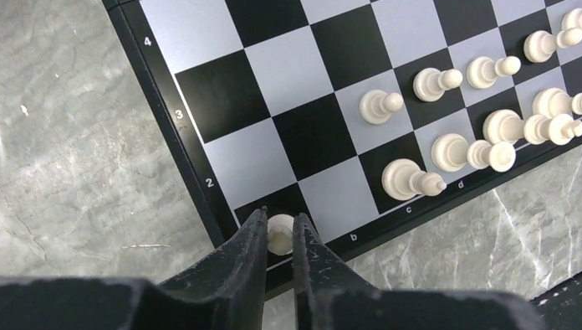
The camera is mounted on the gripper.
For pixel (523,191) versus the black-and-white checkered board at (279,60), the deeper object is pixel (523,191).
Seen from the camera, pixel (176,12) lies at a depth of 15.2 centimetres.
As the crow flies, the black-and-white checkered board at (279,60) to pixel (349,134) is 4.6 centimetres.
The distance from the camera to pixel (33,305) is 3.2 centimetres.
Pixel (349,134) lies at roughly 17.0 centimetres from the camera.
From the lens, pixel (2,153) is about 15.6 centimetres away.
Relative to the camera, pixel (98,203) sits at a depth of 16.5 centimetres.
